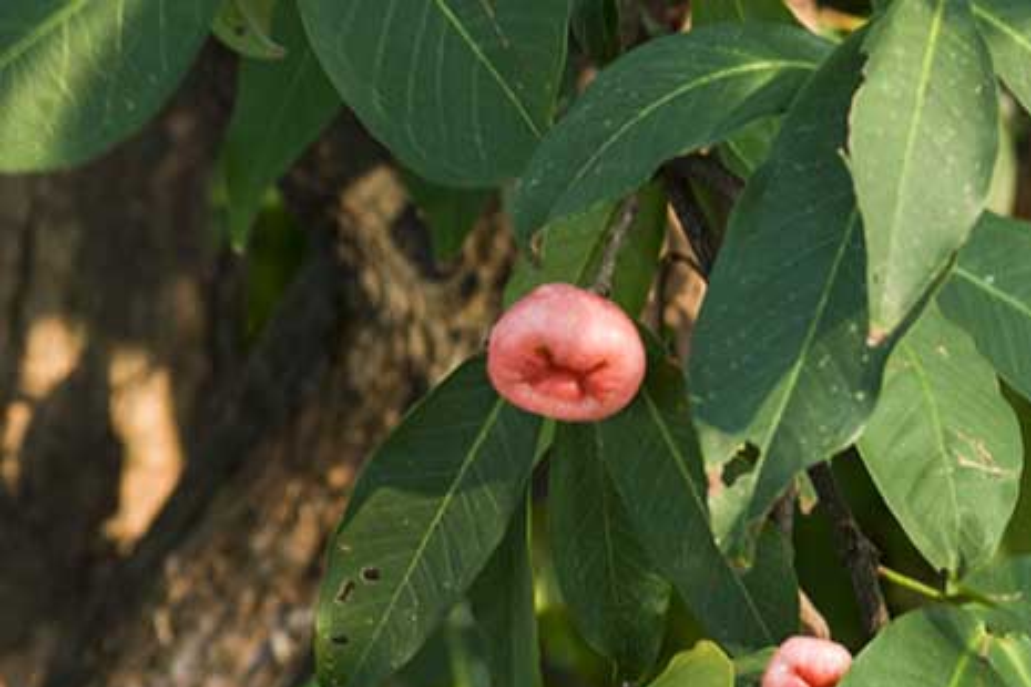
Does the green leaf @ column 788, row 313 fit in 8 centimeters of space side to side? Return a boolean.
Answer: true
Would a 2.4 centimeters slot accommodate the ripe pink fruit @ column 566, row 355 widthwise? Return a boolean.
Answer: false
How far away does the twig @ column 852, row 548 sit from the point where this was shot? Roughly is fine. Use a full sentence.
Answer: The twig @ column 852, row 548 is at a depth of 123 centimeters.
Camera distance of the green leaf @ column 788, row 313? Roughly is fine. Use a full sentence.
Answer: Measured from the camera, the green leaf @ column 788, row 313 is 111 centimeters away.
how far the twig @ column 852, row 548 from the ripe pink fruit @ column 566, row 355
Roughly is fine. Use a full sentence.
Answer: The distance of the twig @ column 852, row 548 from the ripe pink fruit @ column 566, row 355 is about 13 centimeters.
